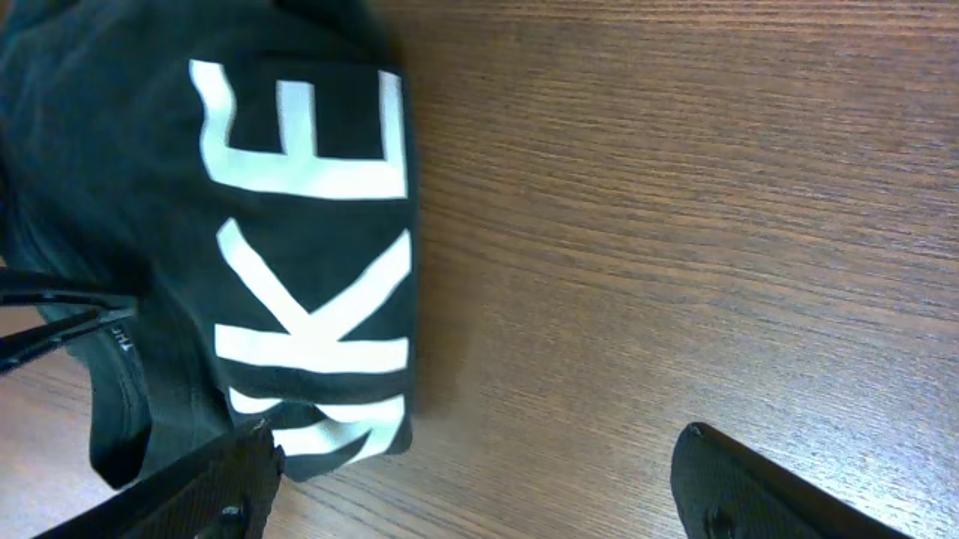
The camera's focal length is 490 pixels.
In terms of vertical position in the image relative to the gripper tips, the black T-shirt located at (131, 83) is further up.
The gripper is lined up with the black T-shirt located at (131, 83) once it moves 146mm left and 58mm up.
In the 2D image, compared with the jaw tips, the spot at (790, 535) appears lower.
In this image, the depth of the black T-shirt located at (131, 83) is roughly 202mm.
